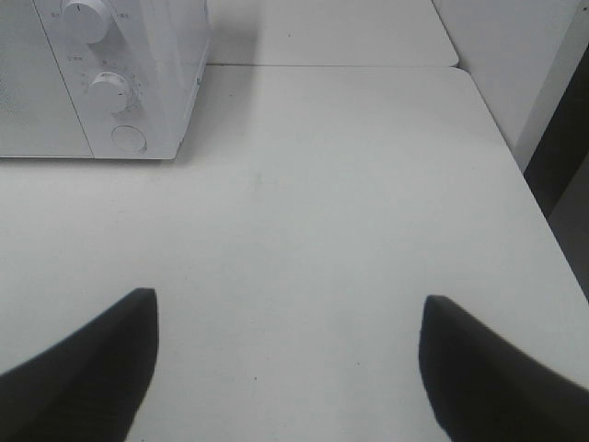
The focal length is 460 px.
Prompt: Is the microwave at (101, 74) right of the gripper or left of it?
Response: left

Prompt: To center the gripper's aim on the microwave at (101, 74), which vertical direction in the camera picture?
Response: up

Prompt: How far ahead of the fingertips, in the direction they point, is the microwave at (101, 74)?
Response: 36.0 centimeters

